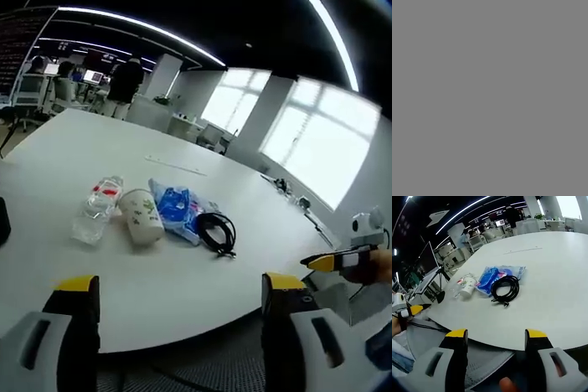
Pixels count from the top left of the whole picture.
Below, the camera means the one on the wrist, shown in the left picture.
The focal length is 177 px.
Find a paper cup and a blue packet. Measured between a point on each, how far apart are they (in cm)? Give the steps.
Paper cup: pixel (141, 228), depth ≈ 27.1 cm
Blue packet: pixel (177, 210), depth ≈ 38.3 cm
Offset across the image ≈ 5.8 cm
Depth offset = 38.3 − 27.1 = 11.2 cm
Total distance = √(offset across the image² + depth offset²) = √(5.8² + 11.2²) = 12.6 cm
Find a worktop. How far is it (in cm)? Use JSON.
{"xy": [32, 250], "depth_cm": 17.6}
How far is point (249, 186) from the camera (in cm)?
101.3
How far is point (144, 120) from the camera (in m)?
1.66
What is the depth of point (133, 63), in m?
2.00
